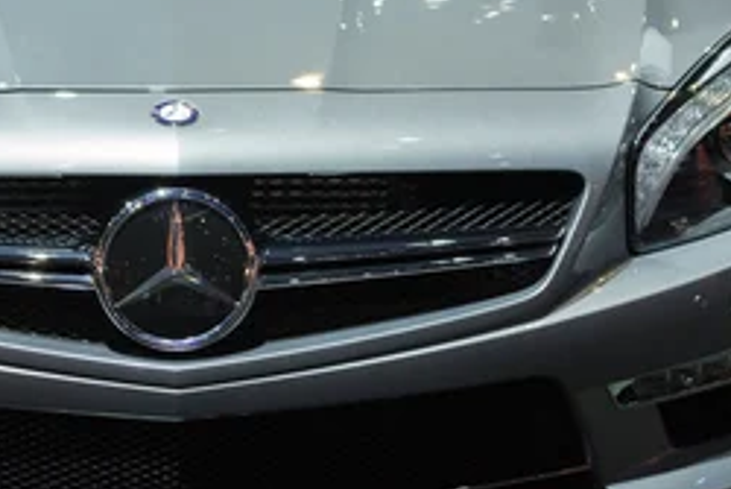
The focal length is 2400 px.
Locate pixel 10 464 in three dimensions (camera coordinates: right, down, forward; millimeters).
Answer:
(-386, 239, 2606)

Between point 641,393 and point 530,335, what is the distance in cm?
18

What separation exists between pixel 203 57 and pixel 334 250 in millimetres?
281

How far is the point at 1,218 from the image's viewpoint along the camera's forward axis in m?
2.52

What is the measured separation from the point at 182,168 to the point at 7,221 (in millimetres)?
196

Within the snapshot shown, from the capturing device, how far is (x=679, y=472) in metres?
2.76

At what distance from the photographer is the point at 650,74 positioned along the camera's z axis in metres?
2.72

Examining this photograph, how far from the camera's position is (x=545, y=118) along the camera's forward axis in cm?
262

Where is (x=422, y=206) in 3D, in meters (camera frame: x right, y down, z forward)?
(0.06, -0.04, 2.59)

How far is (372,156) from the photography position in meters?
2.54

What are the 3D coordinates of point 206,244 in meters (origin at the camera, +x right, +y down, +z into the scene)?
(-0.17, 0.00, 2.51)

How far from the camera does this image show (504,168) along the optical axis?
2.58 metres

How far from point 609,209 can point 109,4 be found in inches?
24.7

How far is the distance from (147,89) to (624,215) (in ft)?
1.76

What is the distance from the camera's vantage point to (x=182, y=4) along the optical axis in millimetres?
2768

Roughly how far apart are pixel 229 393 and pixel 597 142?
1.59 feet

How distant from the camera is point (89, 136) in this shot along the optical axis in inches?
99.0

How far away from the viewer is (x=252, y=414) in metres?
2.56
